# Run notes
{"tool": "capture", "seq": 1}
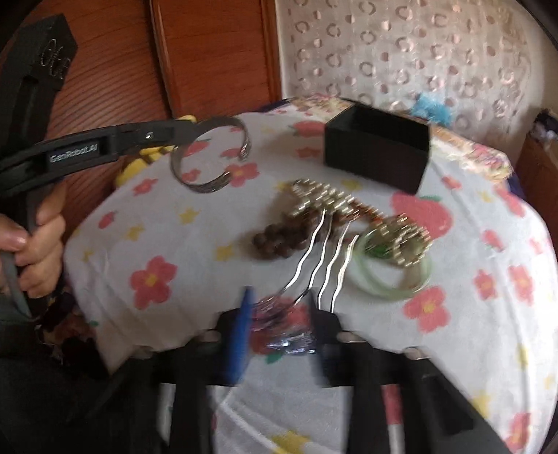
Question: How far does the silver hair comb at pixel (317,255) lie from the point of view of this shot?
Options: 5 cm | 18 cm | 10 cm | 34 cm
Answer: 18 cm

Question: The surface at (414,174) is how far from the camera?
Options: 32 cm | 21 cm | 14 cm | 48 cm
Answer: 21 cm

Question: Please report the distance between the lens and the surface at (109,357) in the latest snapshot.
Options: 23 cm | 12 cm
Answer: 12 cm

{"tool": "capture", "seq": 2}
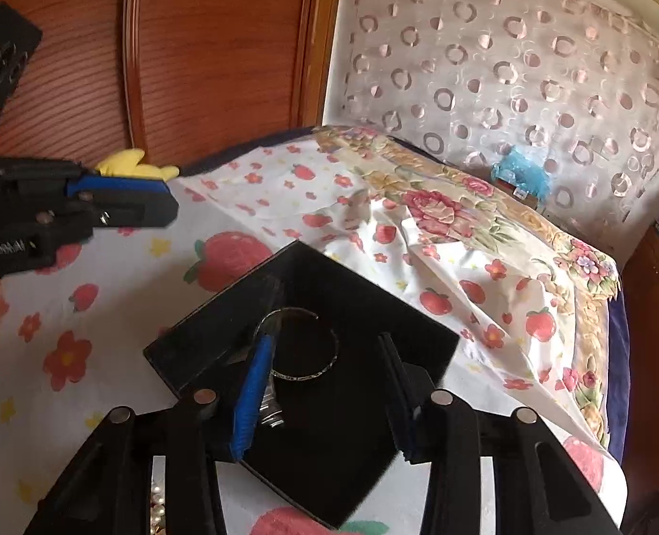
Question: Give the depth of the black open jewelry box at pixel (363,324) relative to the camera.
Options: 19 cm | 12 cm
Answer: 19 cm

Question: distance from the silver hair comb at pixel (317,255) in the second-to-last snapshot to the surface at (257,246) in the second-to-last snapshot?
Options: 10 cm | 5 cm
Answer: 5 cm

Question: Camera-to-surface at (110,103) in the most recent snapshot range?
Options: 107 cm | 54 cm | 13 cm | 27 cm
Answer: 54 cm

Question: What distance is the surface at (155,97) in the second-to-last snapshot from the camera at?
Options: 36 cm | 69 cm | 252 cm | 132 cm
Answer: 69 cm

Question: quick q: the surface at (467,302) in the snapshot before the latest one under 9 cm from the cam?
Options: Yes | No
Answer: No

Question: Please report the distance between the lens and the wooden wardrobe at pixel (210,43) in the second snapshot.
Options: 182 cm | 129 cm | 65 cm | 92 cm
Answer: 65 cm

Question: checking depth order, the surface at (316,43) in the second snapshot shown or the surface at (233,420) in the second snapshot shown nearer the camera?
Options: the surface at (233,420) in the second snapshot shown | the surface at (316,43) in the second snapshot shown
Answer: the surface at (233,420) in the second snapshot shown

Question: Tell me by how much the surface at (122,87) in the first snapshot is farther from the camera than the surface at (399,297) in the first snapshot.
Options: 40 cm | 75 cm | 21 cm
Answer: 40 cm

